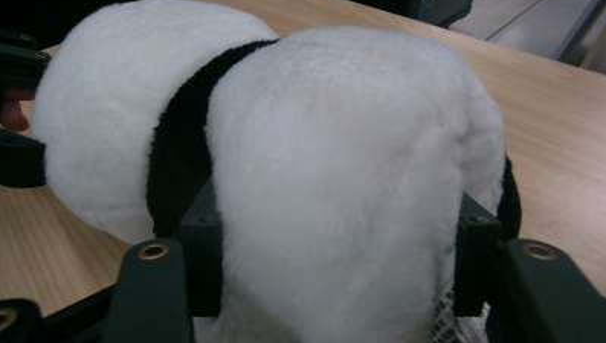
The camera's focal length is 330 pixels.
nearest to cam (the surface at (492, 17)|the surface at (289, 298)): The surface at (289, 298)
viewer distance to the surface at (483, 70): 30 centimeters
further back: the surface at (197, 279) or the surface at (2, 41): The surface at (2, 41)
